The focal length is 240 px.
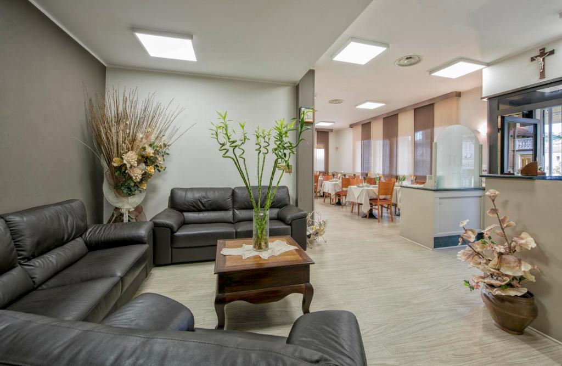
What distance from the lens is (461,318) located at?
1.97 m

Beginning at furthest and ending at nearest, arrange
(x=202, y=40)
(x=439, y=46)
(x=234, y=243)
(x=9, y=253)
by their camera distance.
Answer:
(x=439, y=46)
(x=202, y=40)
(x=234, y=243)
(x=9, y=253)

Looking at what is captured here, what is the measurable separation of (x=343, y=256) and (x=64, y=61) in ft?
13.6

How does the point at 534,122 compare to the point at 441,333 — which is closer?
the point at 441,333

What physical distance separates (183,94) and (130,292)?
9.89 feet

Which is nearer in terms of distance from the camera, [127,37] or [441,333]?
[441,333]

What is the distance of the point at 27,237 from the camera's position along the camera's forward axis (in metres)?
1.73

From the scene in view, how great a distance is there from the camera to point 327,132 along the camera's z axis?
10992mm

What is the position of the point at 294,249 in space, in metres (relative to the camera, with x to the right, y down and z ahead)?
(0.13, 0.61, 2.17)

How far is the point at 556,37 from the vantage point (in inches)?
125

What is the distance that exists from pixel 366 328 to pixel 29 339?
1974mm

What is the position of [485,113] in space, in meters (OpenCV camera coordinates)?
(4.42, -1.49, 5.08)

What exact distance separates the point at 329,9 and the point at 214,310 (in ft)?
9.71

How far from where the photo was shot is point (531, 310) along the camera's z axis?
172 cm

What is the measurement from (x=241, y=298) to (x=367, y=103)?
6.18 meters

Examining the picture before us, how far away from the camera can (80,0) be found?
2.19 metres

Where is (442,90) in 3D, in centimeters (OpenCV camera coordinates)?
(378, -215, 549)

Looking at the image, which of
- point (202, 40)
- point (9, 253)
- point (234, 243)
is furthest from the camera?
point (202, 40)

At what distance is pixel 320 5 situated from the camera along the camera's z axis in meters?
2.18

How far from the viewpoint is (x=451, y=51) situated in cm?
354

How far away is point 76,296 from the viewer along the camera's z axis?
1.46 m

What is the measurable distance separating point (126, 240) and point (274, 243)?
1.52 meters

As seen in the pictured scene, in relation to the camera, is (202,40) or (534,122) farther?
(534,122)
